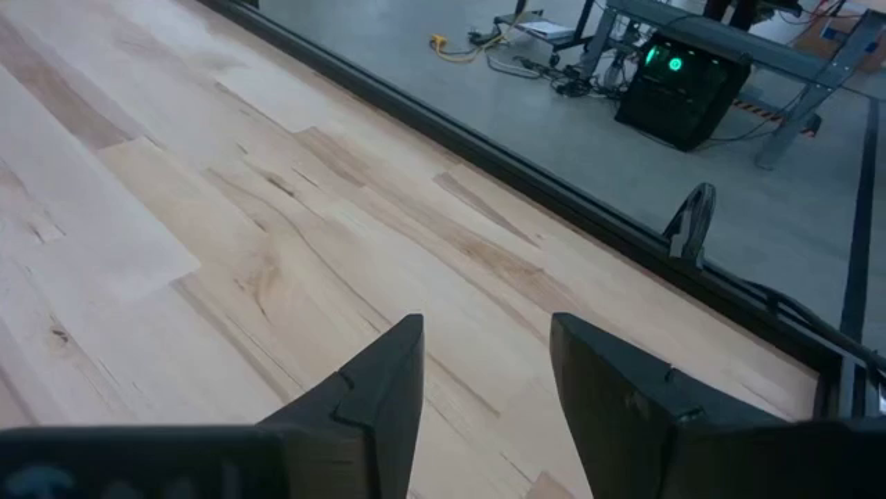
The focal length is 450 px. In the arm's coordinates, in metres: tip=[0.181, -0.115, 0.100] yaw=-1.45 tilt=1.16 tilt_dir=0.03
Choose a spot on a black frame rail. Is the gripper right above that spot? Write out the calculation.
Black frame rail: at (847, 366)
Where the gripper would land: (411, 494)
Error right in the image ≈ 0.264 m
Error up in the image ≈ 0.082 m
Image right, in the arm's axes = (cos(yaw), sin(yaw)) = (cos(-1.45), sin(-1.45)) = (0.121, -0.993)
Image up, in the arm's axes = (-sin(yaw), cos(yaw)) = (0.993, 0.121)
Move = error right × image right + error up × image up = 0.264 × (0.121, -0.993) + 0.082 × (0.993, 0.121) = (0.113, -0.252) m
Goal = tip + move = (0.181, -0.115) + (0.113, -0.252) = (0.294, -0.367) m
Distance to move = √(0.113² + (-0.252)²) = 0.276 m
Lined up (within 0.02 m)? 0.276 ≥ 0.02, so no
